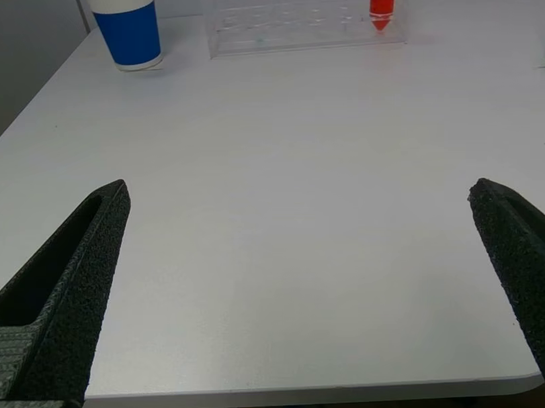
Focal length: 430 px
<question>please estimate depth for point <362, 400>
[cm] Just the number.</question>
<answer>21.9</answer>
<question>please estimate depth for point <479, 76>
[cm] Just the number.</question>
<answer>45.2</answer>
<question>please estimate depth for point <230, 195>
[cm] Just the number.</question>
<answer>33.5</answer>
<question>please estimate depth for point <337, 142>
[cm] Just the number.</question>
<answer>37.9</answer>
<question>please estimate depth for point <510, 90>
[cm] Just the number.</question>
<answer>42.5</answer>
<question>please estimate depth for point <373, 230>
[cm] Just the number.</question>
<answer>29.5</answer>
